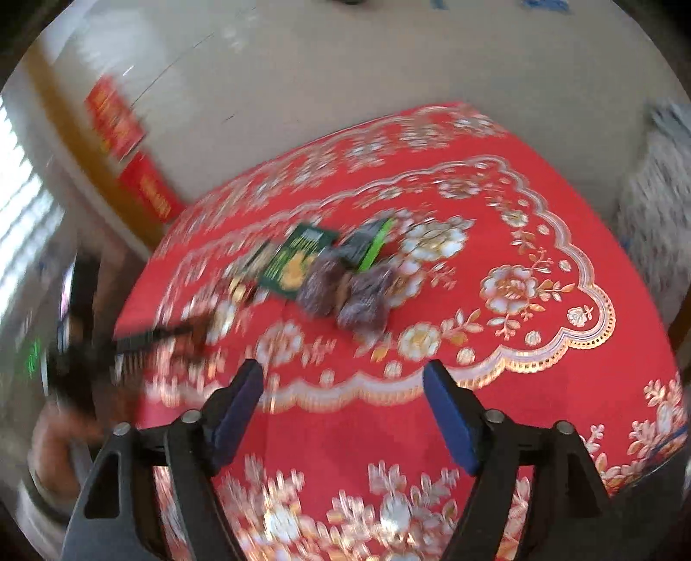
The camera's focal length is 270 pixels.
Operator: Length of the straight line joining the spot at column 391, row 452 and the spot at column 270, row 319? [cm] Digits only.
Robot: 16.9
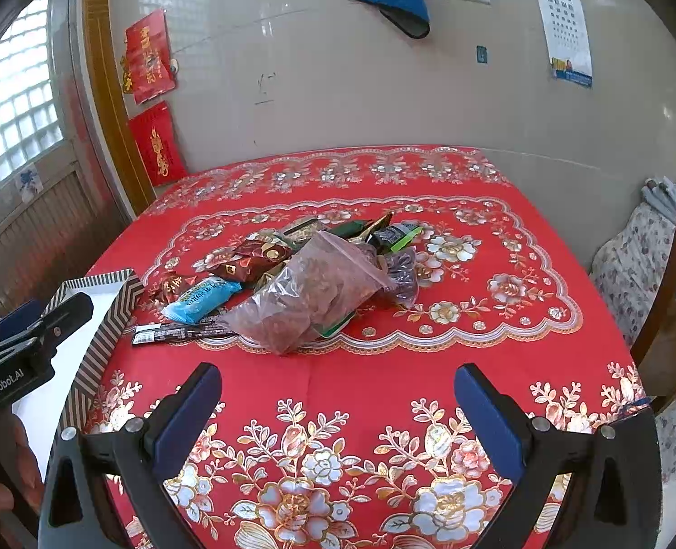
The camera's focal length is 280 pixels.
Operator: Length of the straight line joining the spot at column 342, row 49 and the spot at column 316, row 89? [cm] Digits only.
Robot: 12.5
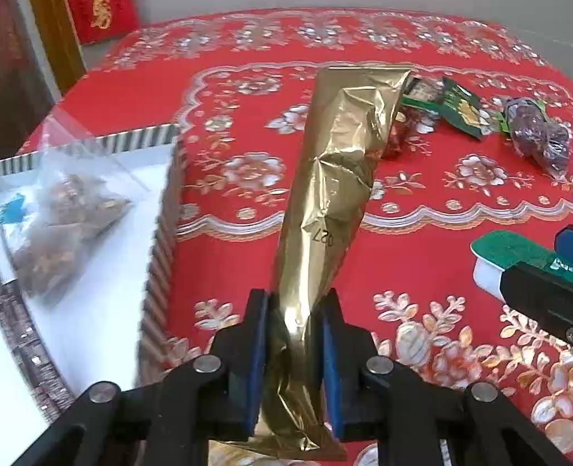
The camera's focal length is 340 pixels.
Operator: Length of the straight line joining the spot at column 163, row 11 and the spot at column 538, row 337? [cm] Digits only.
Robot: 78.6
